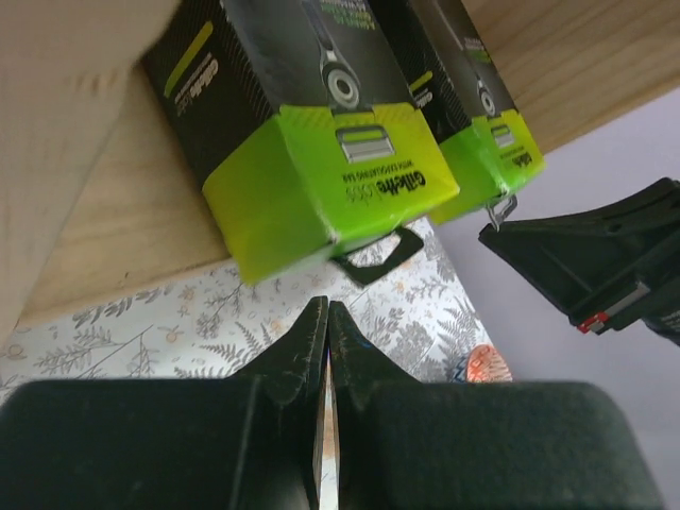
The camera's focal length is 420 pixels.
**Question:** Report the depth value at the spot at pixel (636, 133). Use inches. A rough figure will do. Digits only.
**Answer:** 21

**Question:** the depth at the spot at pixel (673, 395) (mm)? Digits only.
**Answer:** 612

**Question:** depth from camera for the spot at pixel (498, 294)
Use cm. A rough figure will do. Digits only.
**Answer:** 71

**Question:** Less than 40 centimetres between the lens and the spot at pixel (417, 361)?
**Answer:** no

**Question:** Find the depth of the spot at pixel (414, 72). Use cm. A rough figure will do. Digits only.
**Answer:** 24

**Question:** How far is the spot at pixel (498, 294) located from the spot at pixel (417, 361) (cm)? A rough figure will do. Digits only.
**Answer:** 25

